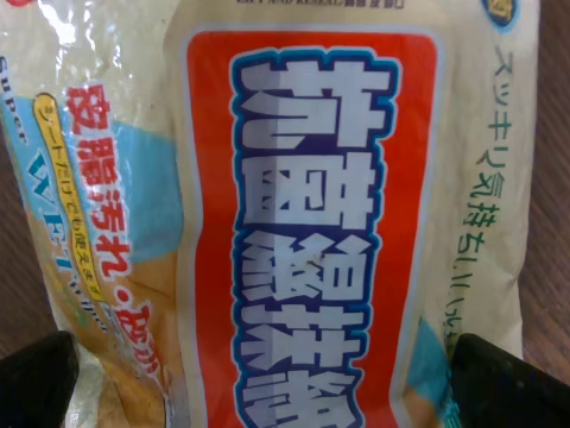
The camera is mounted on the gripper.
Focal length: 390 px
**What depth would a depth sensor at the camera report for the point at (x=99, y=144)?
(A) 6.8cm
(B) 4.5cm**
(A) 6.8cm

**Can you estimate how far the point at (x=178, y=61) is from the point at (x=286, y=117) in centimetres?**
2.1cm

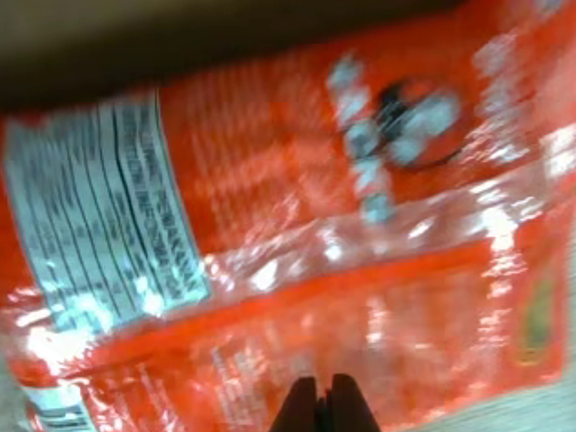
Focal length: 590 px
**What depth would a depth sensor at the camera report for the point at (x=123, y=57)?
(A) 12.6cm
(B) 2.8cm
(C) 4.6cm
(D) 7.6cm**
(A) 12.6cm

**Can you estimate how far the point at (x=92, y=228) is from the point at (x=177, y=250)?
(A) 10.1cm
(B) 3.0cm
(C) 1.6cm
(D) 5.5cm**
(C) 1.6cm

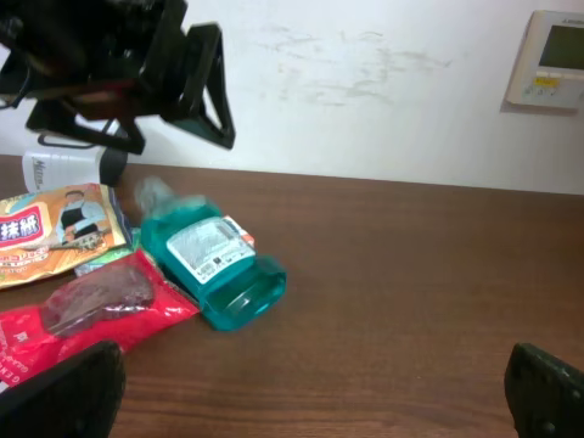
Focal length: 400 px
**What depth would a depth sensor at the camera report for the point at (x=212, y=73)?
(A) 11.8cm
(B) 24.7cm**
(B) 24.7cm

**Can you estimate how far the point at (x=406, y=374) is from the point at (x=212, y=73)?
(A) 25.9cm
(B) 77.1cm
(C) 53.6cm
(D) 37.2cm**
(A) 25.9cm

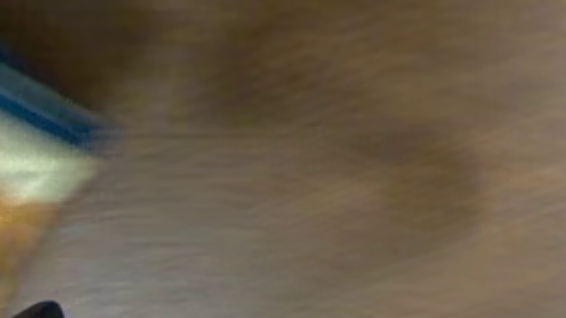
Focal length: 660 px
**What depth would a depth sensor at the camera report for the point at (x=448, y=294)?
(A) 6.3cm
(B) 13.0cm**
(B) 13.0cm

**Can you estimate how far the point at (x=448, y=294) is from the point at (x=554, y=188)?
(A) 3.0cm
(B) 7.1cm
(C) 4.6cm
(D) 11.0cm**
(A) 3.0cm

